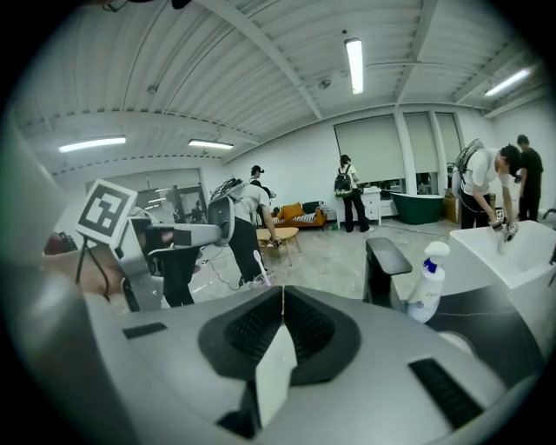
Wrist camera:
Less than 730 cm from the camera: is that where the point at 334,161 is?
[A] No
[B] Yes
B
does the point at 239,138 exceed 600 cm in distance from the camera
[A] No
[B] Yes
A
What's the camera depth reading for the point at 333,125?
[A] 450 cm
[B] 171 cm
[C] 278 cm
C
